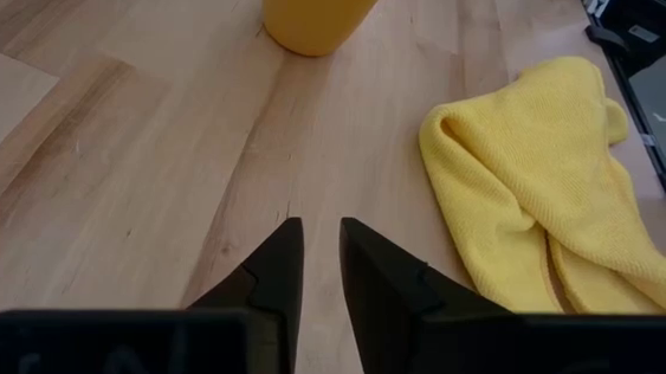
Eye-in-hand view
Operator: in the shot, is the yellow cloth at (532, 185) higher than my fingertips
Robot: yes
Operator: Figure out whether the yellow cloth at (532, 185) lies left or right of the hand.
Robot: right
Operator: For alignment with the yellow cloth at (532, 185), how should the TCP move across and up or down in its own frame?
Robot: 5 in to the right / 1 in down
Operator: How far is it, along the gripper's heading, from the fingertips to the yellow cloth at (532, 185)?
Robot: 4 in
